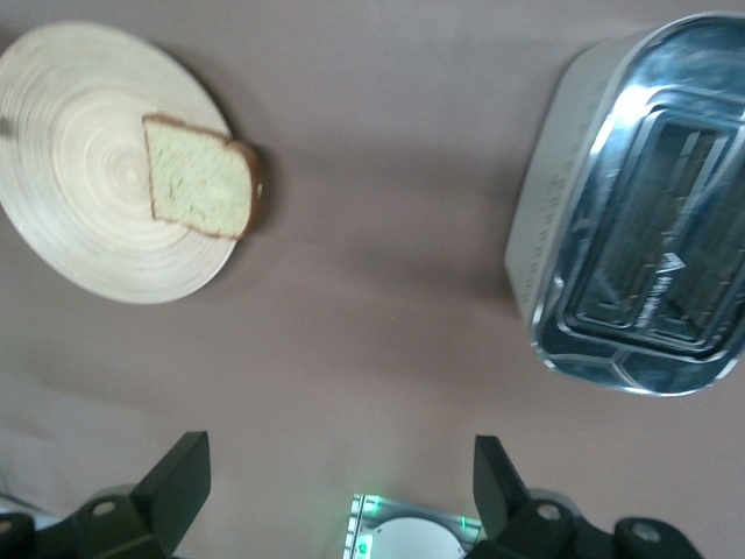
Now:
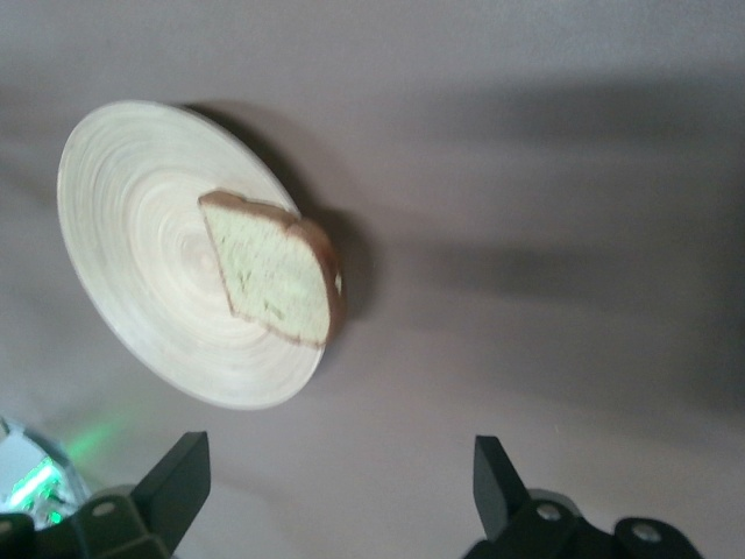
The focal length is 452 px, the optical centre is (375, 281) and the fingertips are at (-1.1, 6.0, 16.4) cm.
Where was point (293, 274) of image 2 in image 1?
[224, 181]
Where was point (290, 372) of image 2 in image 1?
[200, 268]
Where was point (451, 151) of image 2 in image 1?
[342, 114]
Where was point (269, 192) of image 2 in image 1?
[210, 119]
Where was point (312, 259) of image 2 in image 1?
[244, 168]
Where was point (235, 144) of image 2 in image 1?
[188, 77]
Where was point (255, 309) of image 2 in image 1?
[179, 212]
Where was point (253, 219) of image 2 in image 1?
[196, 136]
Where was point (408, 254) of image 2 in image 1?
[304, 183]
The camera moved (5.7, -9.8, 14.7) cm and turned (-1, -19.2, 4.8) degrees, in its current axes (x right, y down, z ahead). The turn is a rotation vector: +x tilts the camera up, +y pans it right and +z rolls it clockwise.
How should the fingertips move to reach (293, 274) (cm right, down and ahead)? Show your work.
Same point in image 1: (224, 181)
Lens distortion: small
With the camera's turn undone = (224, 181) rotated by (1, 19.2, -4.8) degrees = (373, 184)
Disparity in y = 184 - 274 = -90 px
Pixels from centre = 184 - 281 = -97 px
Depth = (focal length * move down - pixels from centre * move ahead) / disparity = (452 * (-9.8) - (-97) * 14.7) / (-90) = (-4429.6 - (-1425.9)) / (-90) = -3003.7 / (-90) = 33.4 cm
Right of the camera = (x - centre x) * depth / focal length = (293 - 375) * 33.4 / 452 = -6.1 cm
Down from the camera = (y - centre y) * depth / focal length = (274 - 281) * 33.4 / 452 = -0.5 cm
Offset = (right, down, depth) - fingertips = (-6.1, -0.5, 33.4) - (-1.1, 6.0, 16.4) = (-5.0, -6.5, 17.0) cm
Would closing now pinch that exact spot? no
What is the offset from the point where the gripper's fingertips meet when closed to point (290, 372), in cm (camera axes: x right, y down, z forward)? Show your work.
Same point in image 1: (200, 268)
Lens distortion: small
With the camera's turn undone = (200, 268) rotated by (1, 19.2, -4.8) degrees = (359, 269)
Disparity in y = 269 - 372 = -103 px
Pixels from centre = 269 - 281 = -12 px
Depth = (focal length * move down - pixels from centre * move ahead) / disparity = (452 * (-9.8) - (-12) * 14.7) / (-103) = (-4429.6 - (-176.4)) / (-103) = -4253.2 / (-103) = 41.3 cm
Right of the camera = (x - centre x) * depth / focal length = (290 - 375) * 41.3 / 452 = -7.8 cm
Down from the camera = (y - centre y) * depth / focal length = (372 - 281) * 41.3 / 452 = 8.3 cm
Offset = (right, down, depth) - fingertips = (-7.8, 8.3, 41.3) - (-1.1, 6.0, 16.4) = (-6.7, 2.3, 24.9) cm
Would closing now pinch that exact spot? no
